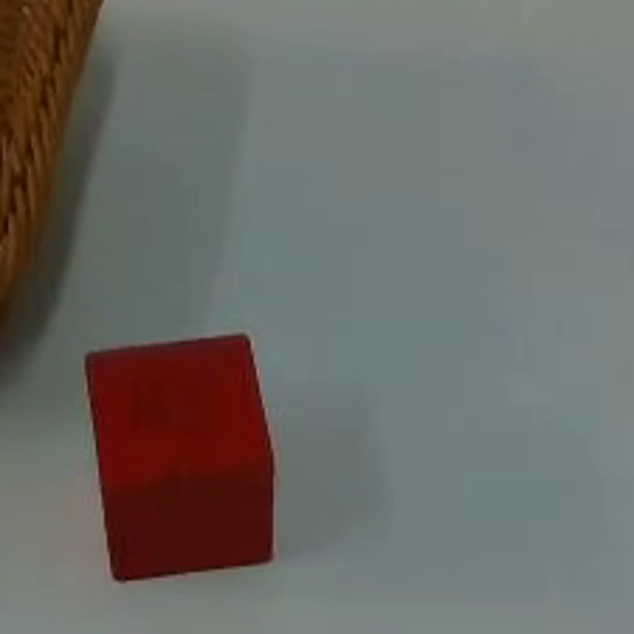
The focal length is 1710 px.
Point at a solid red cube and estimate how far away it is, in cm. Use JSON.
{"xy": [184, 452], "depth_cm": 47.4}
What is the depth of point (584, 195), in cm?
59.4
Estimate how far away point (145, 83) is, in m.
0.639
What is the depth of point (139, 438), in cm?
47.7
